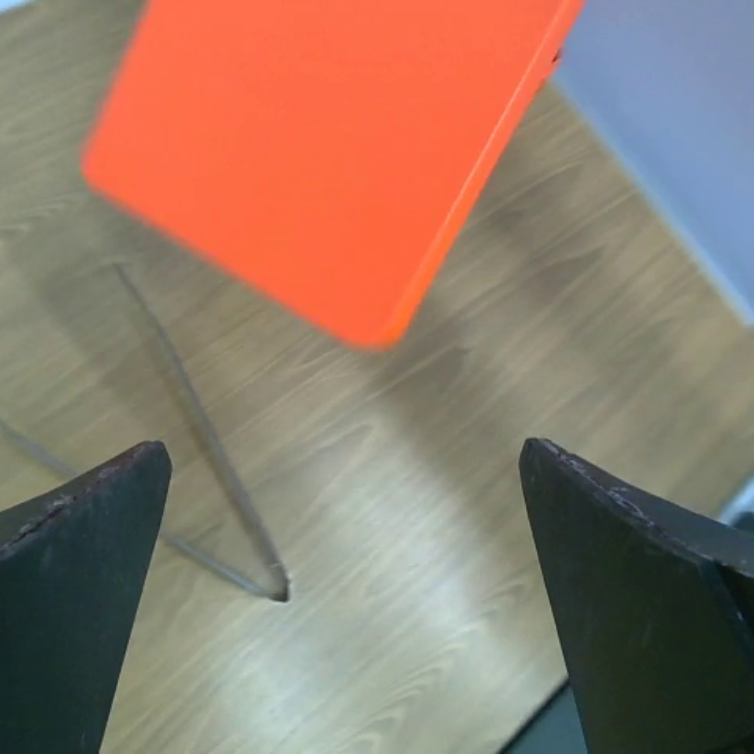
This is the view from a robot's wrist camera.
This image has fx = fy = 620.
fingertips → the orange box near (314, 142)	6.0 inches
